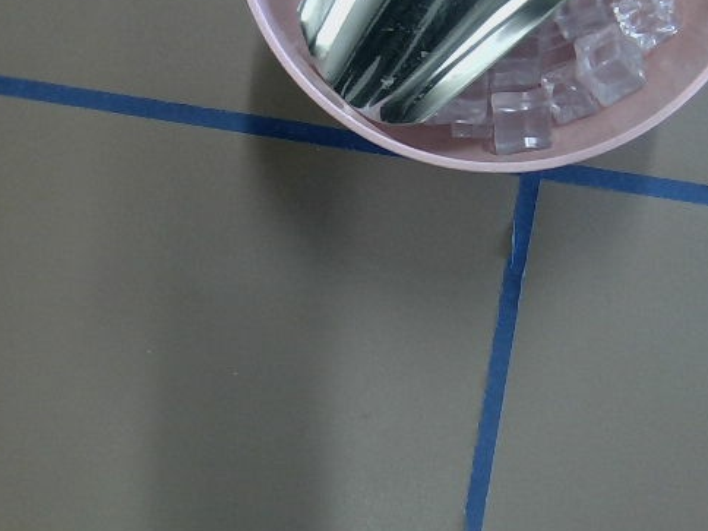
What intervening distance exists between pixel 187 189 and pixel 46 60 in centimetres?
10.1

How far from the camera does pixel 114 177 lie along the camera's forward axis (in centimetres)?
35.4

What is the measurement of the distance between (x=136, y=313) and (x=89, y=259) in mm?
38

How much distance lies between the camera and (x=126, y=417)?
0.358m

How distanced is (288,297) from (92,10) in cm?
18.1

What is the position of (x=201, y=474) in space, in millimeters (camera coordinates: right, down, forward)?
(-80, 110, 357)

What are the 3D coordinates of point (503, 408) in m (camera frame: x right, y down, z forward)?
(0.077, 0.074, 0.349)

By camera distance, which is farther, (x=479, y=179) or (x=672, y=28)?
(x=479, y=179)

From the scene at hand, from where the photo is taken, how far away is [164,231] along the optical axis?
1.160ft

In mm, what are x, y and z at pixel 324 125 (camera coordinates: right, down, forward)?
(-16, -73, 349)

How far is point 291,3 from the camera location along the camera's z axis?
0.949 ft

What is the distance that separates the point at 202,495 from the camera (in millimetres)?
357

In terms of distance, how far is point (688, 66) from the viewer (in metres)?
0.266

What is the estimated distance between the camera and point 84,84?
35.3 cm

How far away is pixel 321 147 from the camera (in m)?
0.349

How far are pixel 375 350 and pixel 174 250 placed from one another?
117 mm

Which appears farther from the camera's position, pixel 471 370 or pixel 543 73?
pixel 471 370

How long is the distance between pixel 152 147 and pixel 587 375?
0.254 m

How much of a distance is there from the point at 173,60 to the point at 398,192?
135 millimetres

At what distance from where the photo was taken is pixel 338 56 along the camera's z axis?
287 millimetres

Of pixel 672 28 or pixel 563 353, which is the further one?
pixel 563 353
